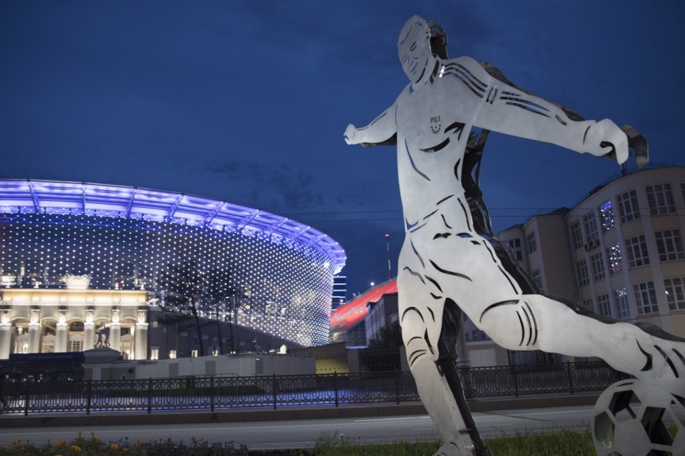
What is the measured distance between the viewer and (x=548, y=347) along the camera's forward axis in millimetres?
3391

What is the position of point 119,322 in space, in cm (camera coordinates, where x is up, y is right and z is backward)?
(-1101, -2586, -6350)

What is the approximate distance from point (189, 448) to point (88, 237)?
6974 centimetres

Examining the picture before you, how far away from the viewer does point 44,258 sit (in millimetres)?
67500

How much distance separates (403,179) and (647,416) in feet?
8.33

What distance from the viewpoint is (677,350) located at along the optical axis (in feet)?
9.45

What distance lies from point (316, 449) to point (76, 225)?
232 feet

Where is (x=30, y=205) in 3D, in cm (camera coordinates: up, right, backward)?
(269, -3727, -6550)

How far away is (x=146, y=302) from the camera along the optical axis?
65.8 meters

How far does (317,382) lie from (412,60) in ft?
51.1

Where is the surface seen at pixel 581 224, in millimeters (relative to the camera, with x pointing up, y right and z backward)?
(228, 17990, -41312)

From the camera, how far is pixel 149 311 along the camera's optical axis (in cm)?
6538

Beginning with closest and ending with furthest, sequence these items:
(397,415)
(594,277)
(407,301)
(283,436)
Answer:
(407,301)
(283,436)
(397,415)
(594,277)

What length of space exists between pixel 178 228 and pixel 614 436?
2894 inches

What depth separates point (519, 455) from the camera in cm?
513

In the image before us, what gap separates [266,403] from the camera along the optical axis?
60.2 ft

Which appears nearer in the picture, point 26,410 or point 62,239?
point 26,410

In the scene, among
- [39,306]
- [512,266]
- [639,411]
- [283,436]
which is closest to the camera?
[639,411]

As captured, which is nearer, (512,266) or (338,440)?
(512,266)

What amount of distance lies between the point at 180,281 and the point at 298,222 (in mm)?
26083

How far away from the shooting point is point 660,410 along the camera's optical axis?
3.04 metres

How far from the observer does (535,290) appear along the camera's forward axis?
364cm

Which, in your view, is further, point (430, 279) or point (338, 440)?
point (338, 440)
